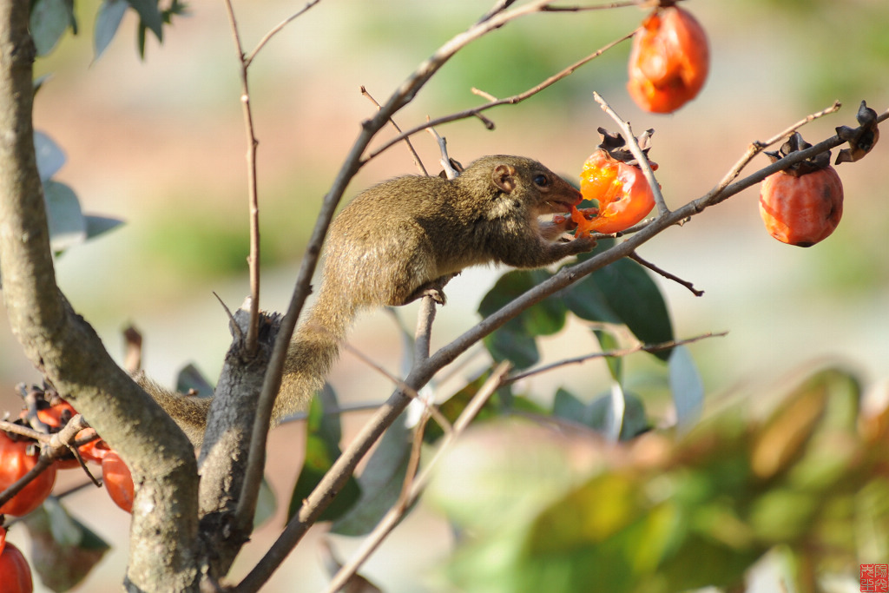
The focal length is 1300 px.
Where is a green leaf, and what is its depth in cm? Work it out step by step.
Position in the image: (323, 457)
Endpoints: (323, 520), (325, 386)
Apparent size = √((325 − 323)² + (520 − 386)²) = 134 px
Actual size ≈ 8.5 cm
Distance = focal length × actual size ÷ apparent size = 1300 × 8.5 ÷ 134 = 82.5 cm
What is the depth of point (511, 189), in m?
1.156
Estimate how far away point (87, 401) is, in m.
0.613
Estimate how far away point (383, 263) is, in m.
1.003
